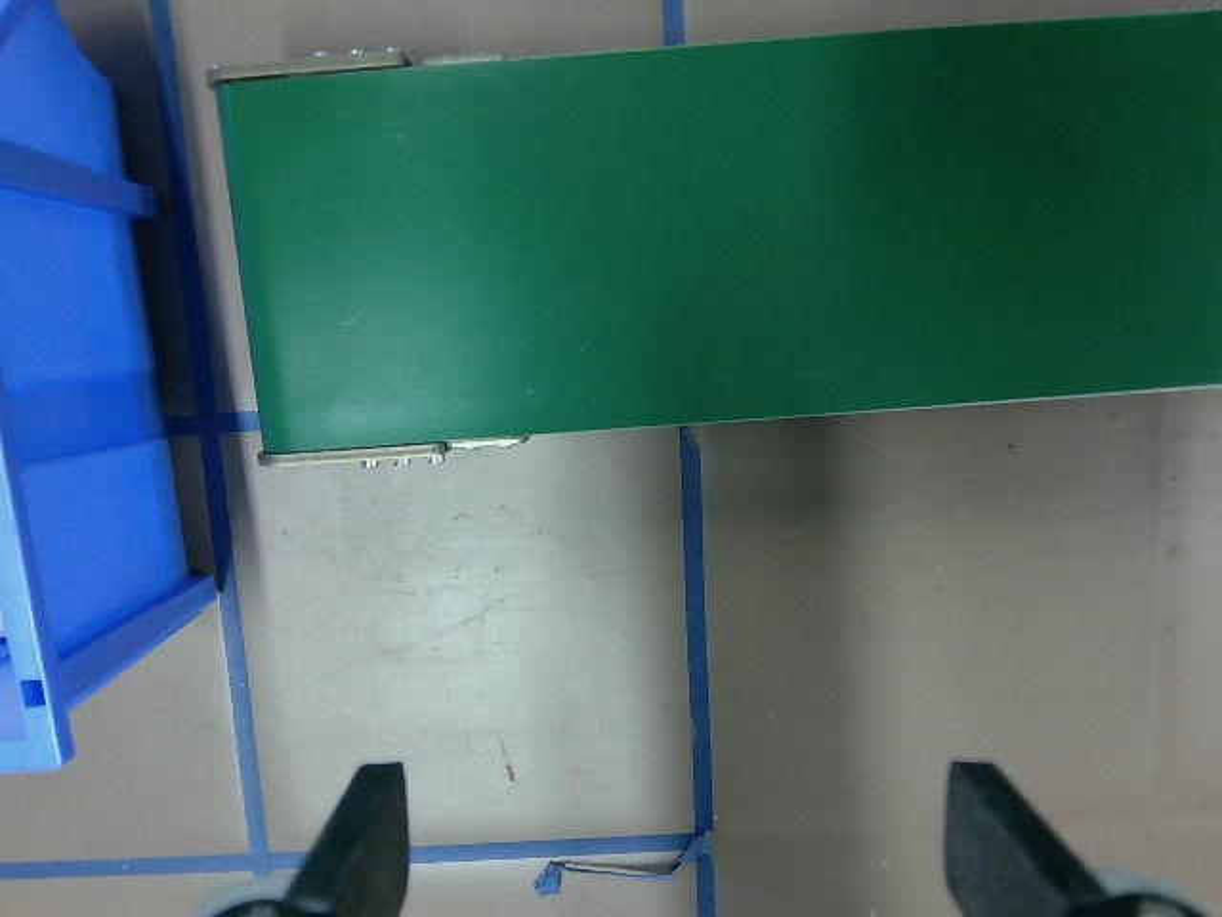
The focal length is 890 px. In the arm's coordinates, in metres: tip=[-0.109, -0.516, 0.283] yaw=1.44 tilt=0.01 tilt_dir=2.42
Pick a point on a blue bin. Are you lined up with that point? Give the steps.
Blue bin: pixel (96, 583)
Spot straight below the gripper: (641, 515)
Error right in the image ≈ -0.229 m
Error up in the image ≈ -0.010 m
Image right, in the arm's axes = (cos(yaw), sin(yaw)) = (cos(1.44), sin(1.44)) = (0.130, 0.991)
Image up, in the arm's axes = (-sin(yaw), cos(yaw)) = (-0.991, 0.130)
Move = error right · image right + error up · image up = -0.229 · (0.130, 0.991) + (-0.010) · (-0.991, 0.130) = (-0.020, -0.228) m
Goal = tip + move = (-0.109, -0.516) + (-0.020, -0.228) = (-0.129, -0.744) m
Length of the move = √((-0.020)² + (-0.228)²) = 0.229 m
Lined up (within 0.02 m)? 0.229 ≥ 0.02, so no
